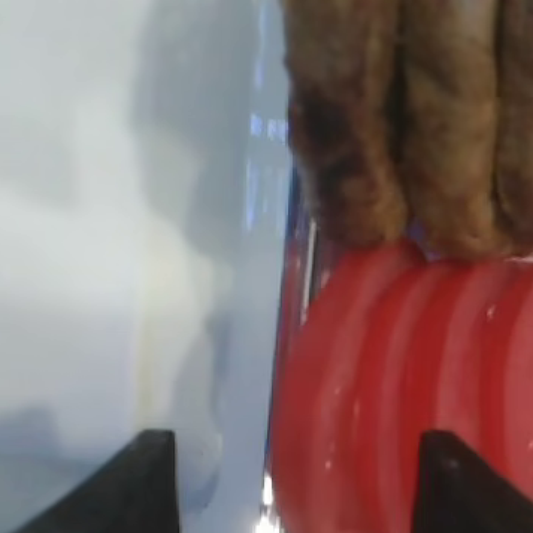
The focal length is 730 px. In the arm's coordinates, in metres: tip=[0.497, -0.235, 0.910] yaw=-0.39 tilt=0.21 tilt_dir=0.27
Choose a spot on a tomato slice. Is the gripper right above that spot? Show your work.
Tomato slice: at (312, 466)
Where the gripper would land: (277, 429)
Error right in the image ~ 0.007 m
Error up in the image ~ -0.007 m
Image right, in the arm's axes = (cos(yaw), sin(yaw)) = (cos(-0.39), sin(-0.39)) = (0.925, -0.380)
Image up, in the arm's axes = (-sin(yaw), cos(yaw)) = (0.380, 0.925)
Move = error right * image right + error up * image up = 0.007 * (0.925, -0.380) + (-0.007) * (0.380, 0.925) = (0.004, -0.009) m
New position = tip + move = (0.497, -0.235) + (0.004, -0.009) = (0.501, -0.244) m
Length of the move = sqrt(0.004**2 + (-0.009)**2) = 0.010 m
Lined up (within 0.02 m)? 0.010 < 0.02, so yes
